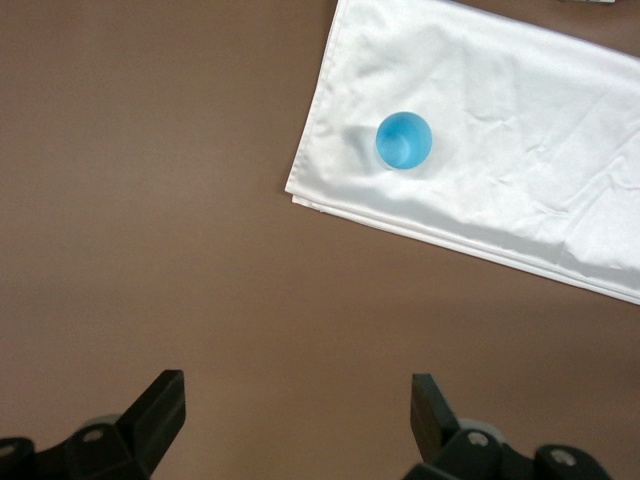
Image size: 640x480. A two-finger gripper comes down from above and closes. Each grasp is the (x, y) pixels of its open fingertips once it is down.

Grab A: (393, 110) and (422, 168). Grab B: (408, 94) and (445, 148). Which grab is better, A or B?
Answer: A

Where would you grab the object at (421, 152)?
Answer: [[379, 120], [418, 169]]

